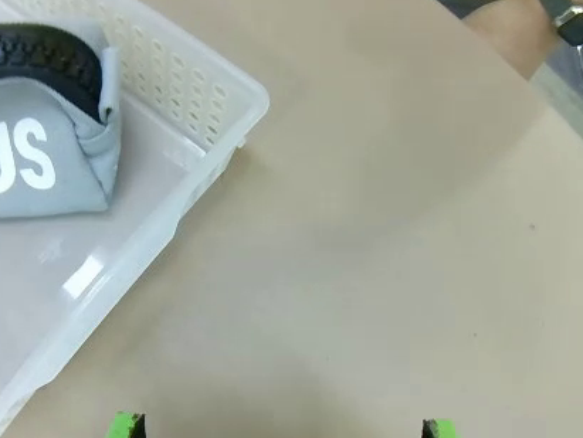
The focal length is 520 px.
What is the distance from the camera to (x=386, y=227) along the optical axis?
0.867 ft

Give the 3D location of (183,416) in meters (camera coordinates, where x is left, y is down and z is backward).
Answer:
(0.052, 0.095, -0.234)

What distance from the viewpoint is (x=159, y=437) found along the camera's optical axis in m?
0.23

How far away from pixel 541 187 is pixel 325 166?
0.420 feet

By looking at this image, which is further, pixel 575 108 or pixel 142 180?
pixel 575 108

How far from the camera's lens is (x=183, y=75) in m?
0.23

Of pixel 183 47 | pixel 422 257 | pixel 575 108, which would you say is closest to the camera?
pixel 183 47

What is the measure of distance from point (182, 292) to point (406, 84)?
0.564ft

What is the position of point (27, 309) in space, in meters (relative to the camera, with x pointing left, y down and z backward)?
(0.137, 0.045, -0.242)

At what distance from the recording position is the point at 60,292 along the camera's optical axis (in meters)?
0.24

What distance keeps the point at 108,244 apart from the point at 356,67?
0.559 feet

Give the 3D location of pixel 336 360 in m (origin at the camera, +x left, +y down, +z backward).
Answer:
(-0.023, 0.068, -0.245)

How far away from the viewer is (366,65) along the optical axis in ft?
0.96

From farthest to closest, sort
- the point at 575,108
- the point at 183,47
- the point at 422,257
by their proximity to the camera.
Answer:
the point at 575,108 > the point at 422,257 > the point at 183,47

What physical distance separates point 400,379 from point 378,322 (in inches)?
1.20

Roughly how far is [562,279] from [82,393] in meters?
0.27

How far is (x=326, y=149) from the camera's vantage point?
0.904 feet

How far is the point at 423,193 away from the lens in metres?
0.27

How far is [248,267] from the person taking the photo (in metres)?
0.26

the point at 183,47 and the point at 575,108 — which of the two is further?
the point at 575,108

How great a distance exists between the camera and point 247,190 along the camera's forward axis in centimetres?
26.6

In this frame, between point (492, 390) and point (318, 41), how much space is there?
21.6 centimetres
